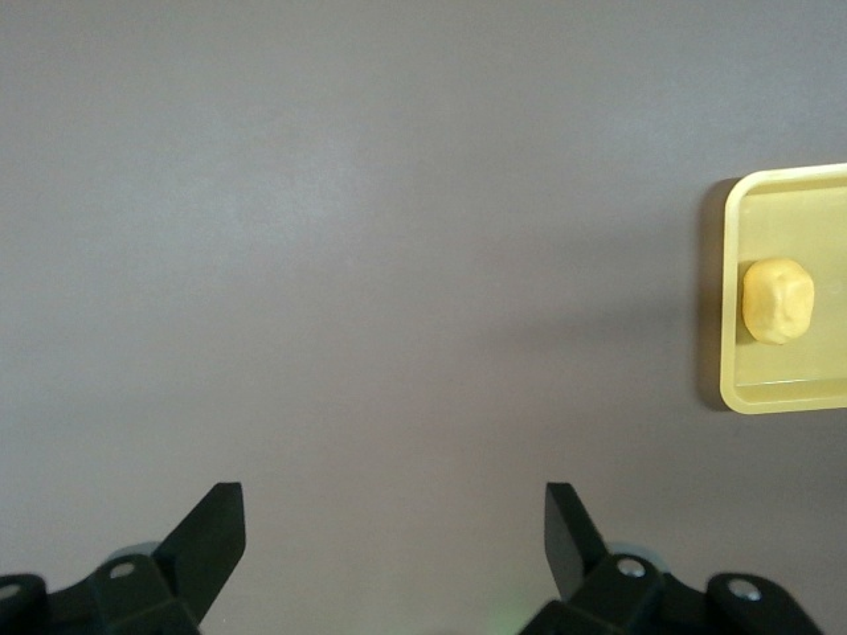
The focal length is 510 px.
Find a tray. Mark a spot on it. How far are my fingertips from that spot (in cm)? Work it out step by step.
Where the fingertips would meet: pixel (395, 517), depth ≈ 16.4 cm
Tray: pixel (784, 212), depth ≈ 54.1 cm
Ahead = object depth − fingertip depth = 54.1 − 16.4 = 37.7 cm
Right of the fingertips ≈ 39.0 cm
Down from the fingertips ≈ -18.0 cm
Distance = √(ahead² + right² + down²) = √(37.7² + 39.0² + (-18.0)²) = 57.2 cm
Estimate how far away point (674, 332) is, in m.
0.57
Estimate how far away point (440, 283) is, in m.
0.57
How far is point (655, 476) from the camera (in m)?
0.60
